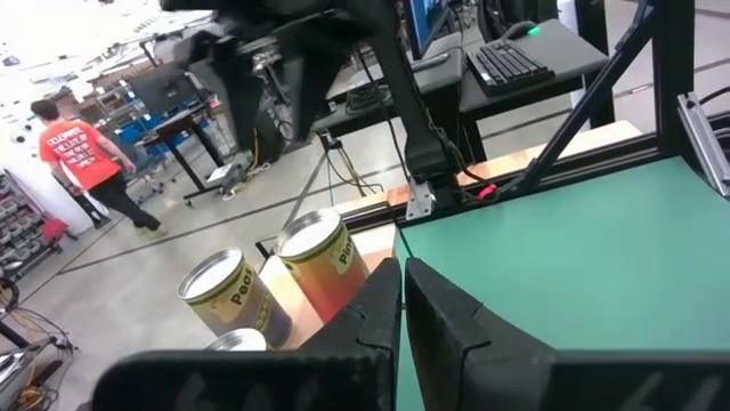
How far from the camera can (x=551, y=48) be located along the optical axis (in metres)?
1.064

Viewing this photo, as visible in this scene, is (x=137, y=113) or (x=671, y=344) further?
(x=137, y=113)

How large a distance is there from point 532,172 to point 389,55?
1.019 feet

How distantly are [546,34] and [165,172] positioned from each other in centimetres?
546.1

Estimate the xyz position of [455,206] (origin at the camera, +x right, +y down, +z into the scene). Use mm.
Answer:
(163, -5, 691)

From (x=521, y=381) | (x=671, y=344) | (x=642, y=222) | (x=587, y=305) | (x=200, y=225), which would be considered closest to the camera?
(x=521, y=381)

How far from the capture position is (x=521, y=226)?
0.591 m

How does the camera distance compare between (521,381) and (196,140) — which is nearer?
(521,381)

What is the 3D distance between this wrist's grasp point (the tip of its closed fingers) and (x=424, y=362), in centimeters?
3.3

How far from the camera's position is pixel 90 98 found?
15.763 feet

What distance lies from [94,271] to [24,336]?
121.0cm

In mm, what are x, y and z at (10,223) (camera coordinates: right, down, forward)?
(-4556, 182, 4665)

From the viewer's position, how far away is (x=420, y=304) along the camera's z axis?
0.266ft

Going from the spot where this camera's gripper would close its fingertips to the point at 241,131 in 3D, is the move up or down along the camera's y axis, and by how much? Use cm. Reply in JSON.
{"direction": "up", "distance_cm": 8.4}

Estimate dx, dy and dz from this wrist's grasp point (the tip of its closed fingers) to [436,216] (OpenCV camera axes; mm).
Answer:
(119, -5, 592)

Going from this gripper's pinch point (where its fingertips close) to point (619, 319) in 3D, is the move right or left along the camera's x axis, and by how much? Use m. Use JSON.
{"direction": "right", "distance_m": 0.269}

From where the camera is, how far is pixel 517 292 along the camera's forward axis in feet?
1.611

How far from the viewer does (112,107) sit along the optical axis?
4.872m

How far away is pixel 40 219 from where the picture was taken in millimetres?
4913

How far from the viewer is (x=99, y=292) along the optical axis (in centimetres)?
339.1

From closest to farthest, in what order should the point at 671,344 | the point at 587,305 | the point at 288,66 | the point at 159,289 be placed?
the point at 288,66, the point at 671,344, the point at 587,305, the point at 159,289

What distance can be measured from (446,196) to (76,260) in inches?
209.15

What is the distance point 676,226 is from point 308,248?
472 mm

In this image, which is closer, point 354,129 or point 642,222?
point 642,222

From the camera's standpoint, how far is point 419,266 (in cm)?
9.8

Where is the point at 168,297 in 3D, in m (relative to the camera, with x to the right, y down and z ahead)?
(-1.505, 0.665, 2.761)

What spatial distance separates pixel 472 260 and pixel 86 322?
3.568 meters
